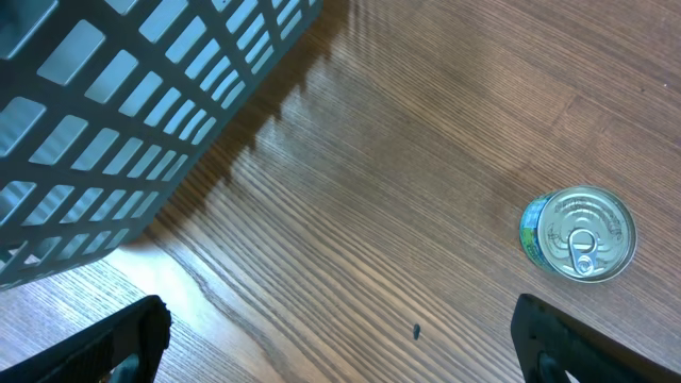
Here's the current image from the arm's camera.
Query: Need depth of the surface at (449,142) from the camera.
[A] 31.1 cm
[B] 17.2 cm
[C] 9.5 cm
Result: [A]
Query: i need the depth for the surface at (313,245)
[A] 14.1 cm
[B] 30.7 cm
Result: [B]
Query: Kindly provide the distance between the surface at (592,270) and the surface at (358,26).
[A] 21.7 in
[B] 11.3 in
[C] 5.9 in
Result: [B]
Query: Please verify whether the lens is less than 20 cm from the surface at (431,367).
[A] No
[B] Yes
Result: [A]
